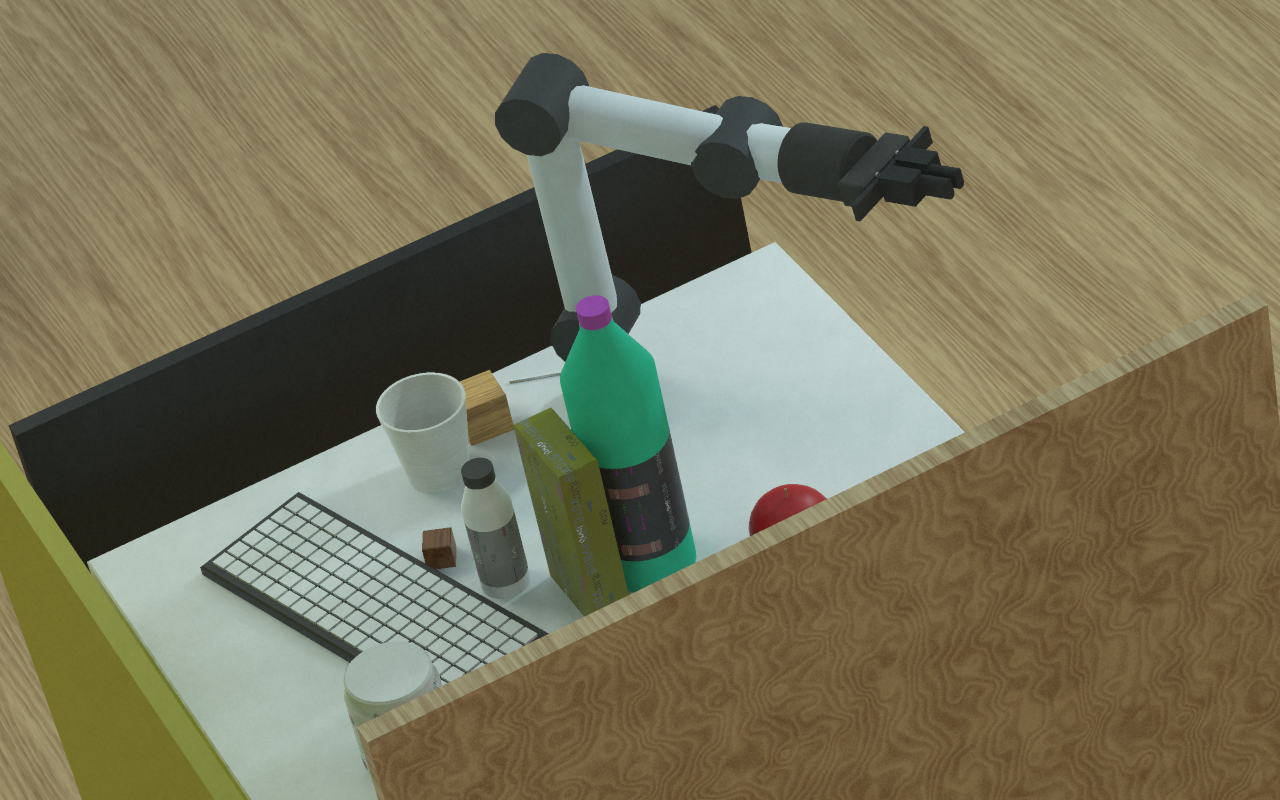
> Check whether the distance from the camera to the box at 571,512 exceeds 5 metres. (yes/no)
No
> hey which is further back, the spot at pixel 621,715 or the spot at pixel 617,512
The spot at pixel 617,512
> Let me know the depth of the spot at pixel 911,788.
3.50 metres
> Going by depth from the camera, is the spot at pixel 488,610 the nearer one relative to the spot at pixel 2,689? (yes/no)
Yes
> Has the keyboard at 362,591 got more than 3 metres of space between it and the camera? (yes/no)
Yes
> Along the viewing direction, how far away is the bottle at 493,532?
4.01 metres
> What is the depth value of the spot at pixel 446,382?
4.19 metres
